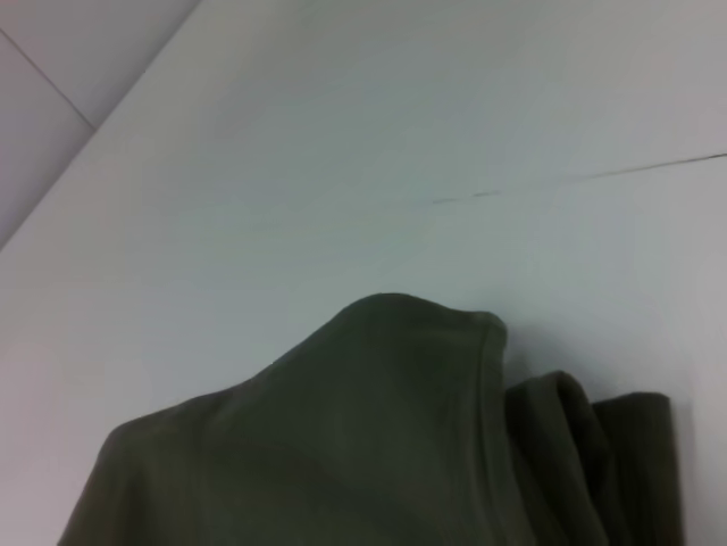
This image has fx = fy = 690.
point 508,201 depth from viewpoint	14.4 inches
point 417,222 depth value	15.5 inches
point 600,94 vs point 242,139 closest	point 600,94
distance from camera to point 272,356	15.0 inches
